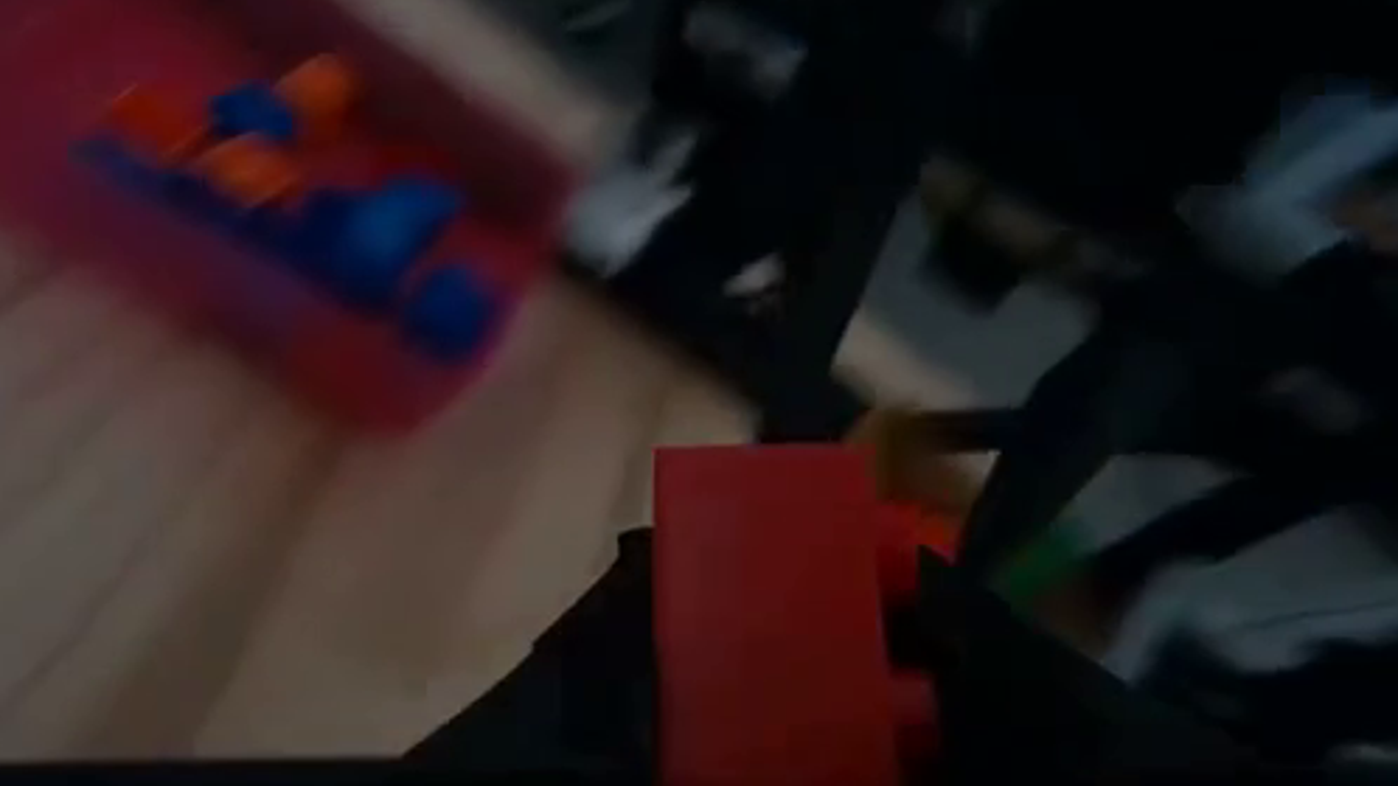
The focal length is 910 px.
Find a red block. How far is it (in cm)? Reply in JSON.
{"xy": [764, 627], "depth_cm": 7.6}
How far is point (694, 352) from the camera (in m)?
0.56
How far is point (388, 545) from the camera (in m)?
0.37
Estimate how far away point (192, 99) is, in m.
0.44
